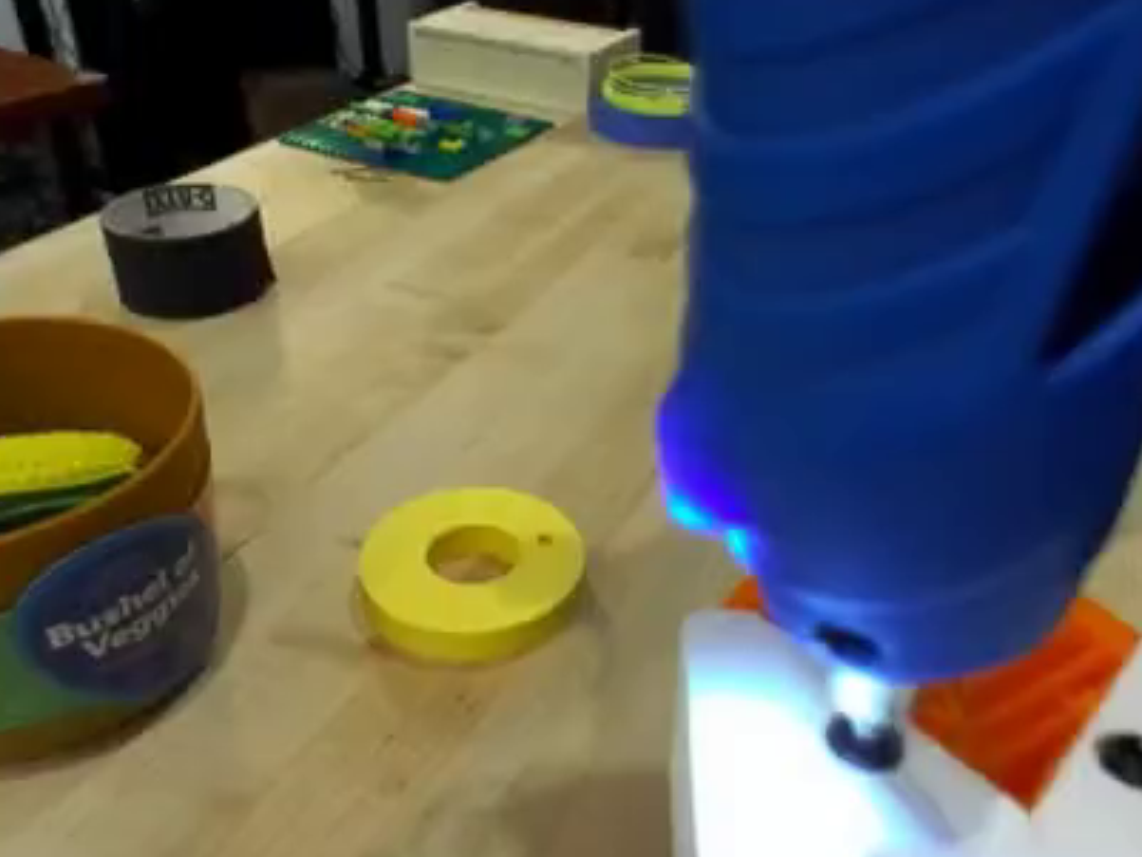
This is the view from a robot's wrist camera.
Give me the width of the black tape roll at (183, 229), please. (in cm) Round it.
To fit around the black tape roll at (183, 229), the fingers should spread 8 cm.
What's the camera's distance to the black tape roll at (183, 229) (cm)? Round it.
The distance between the lens and the black tape roll at (183, 229) is 59 cm.
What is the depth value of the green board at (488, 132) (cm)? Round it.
The depth of the green board at (488, 132) is 85 cm.
